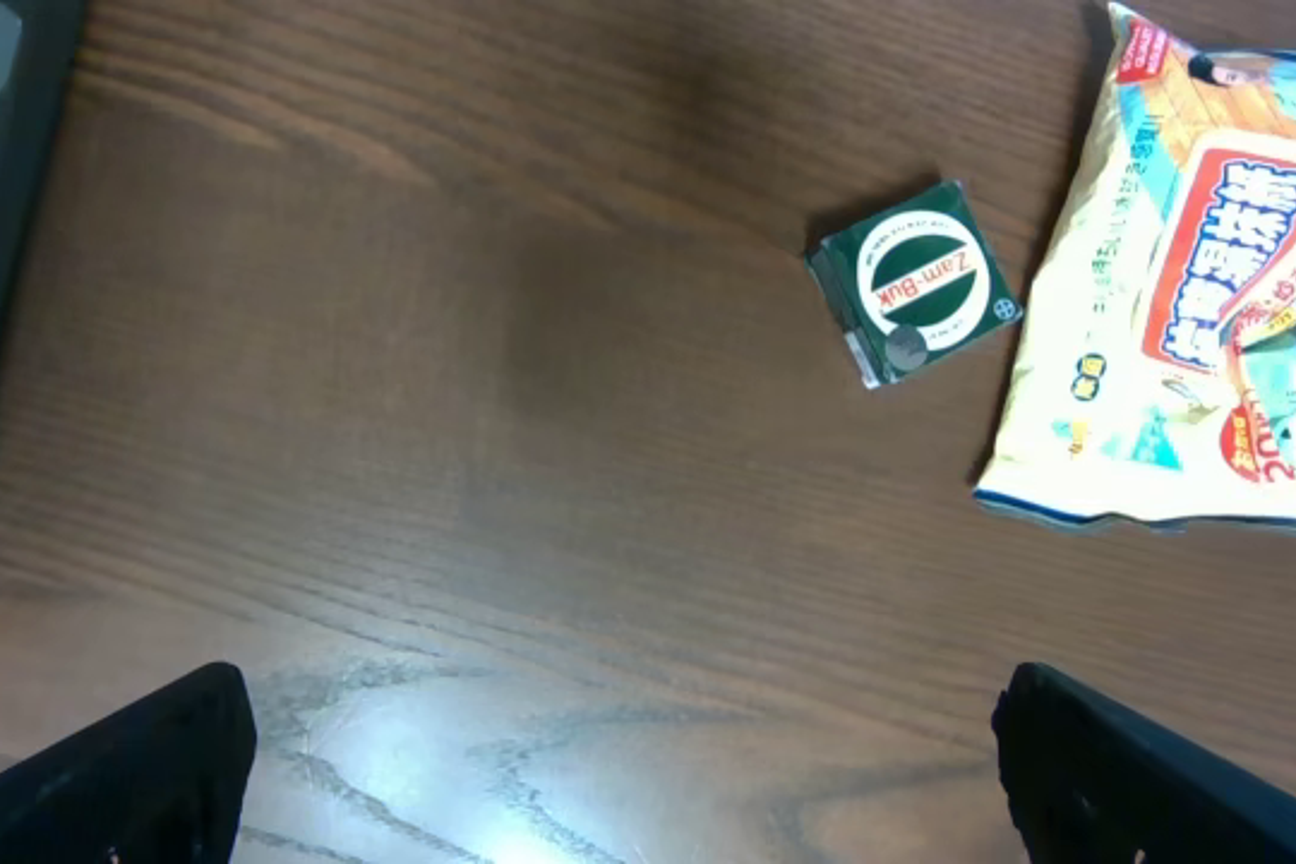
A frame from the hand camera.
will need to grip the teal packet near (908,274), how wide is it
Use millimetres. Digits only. 66
